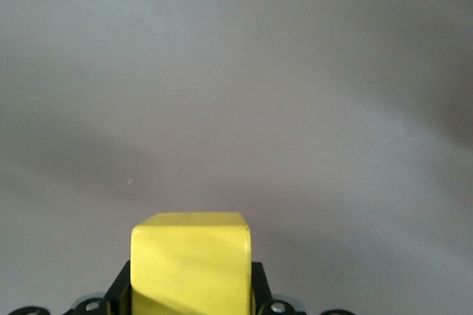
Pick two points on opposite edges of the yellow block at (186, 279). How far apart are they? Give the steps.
Actual span ~ 4.9 cm
Opposite edges: (131, 279), (250, 279)
Apparent span = 250 - 131 = 119 px
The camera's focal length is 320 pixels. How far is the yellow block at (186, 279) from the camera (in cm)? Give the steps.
Depth = focal length * actual span / apparent span = 320 * 4.9 / 119 = 13.2 cm
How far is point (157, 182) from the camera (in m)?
0.337
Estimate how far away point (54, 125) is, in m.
0.333
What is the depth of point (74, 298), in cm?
36.8
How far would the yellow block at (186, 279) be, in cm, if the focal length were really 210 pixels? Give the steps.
Depth = focal length * actual span / apparent span = 210 * 4.9 / 119 = 8.6 cm
